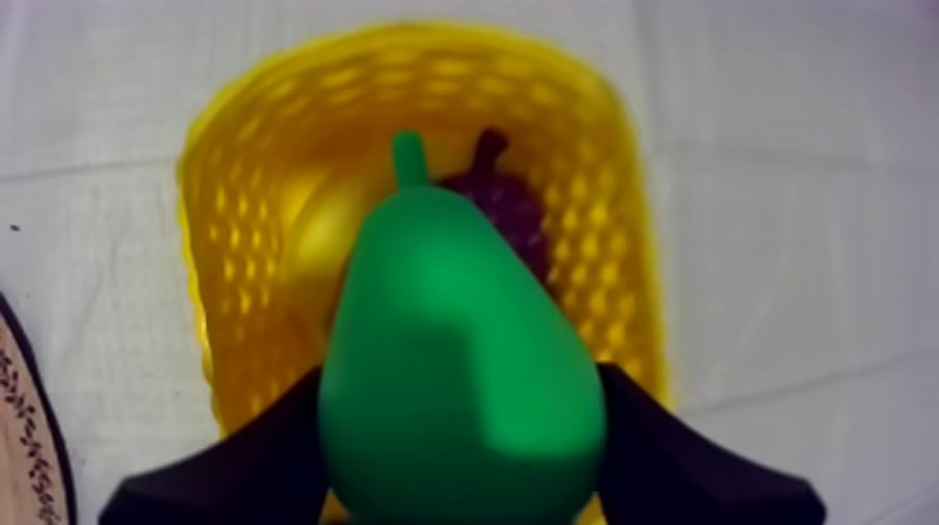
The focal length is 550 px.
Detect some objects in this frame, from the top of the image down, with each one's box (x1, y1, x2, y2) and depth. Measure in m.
yellow plastic basket: [177, 24, 669, 433], 0.216 m
purple toy grapes: [442, 128, 549, 283], 0.249 m
yellow toy fruit: [279, 175, 393, 339], 0.247 m

